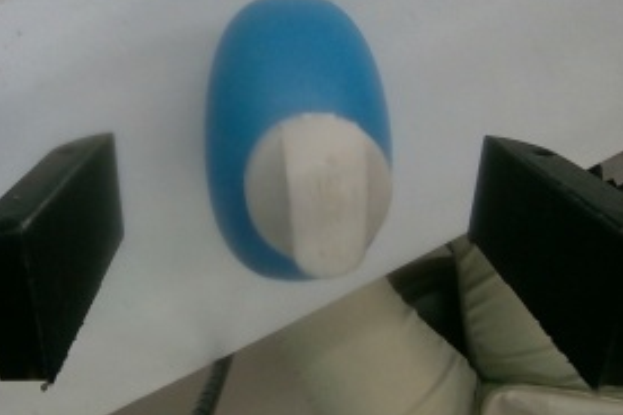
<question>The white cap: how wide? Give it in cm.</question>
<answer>Roughly 3.2 centimetres</answer>
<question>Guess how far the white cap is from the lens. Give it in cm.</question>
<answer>Roughly 10.2 centimetres</answer>
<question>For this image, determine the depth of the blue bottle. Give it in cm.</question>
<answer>Roughly 11.3 centimetres</answer>
